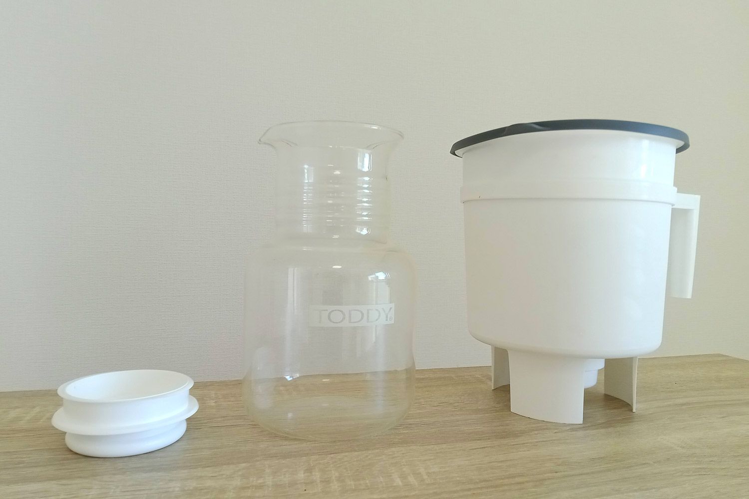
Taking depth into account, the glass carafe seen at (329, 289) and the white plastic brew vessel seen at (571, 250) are 0.181 metres apart.
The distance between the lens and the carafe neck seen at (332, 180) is 0.533 metres.
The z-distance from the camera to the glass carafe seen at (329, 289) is 0.533 metres.
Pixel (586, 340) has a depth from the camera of 0.525 metres.
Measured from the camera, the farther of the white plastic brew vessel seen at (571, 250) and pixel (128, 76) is pixel (128, 76).
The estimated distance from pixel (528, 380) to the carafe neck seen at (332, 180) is 0.219 metres.
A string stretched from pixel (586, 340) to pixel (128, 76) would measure 0.459 metres.
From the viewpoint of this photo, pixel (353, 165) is 0.543 metres away.
